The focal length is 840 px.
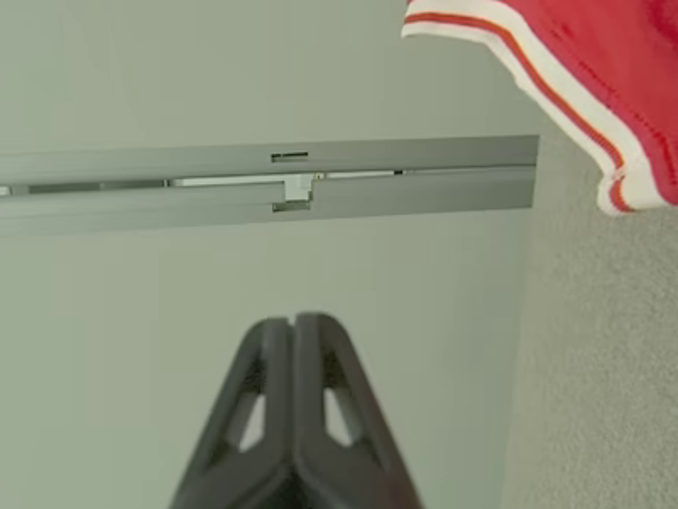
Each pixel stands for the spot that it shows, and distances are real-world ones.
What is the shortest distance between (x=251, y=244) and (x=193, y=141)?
0.249ft

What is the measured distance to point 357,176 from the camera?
0.527 meters

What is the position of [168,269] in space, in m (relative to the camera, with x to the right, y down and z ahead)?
(-0.111, 0.010, 0.531)

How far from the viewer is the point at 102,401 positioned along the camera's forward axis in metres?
0.563

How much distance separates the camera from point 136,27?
1.556 ft

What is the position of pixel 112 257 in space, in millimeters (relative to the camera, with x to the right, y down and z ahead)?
(-145, 2, 523)

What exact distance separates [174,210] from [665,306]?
13.62 inches

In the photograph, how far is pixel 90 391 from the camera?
1.832ft

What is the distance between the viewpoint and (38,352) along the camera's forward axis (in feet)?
1.778

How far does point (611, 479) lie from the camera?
27.0cm

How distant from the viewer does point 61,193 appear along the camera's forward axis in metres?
0.504

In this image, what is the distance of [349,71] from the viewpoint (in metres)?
0.505

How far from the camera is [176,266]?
0.531 meters

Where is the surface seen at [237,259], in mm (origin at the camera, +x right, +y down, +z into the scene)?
(-66, 3, 535)
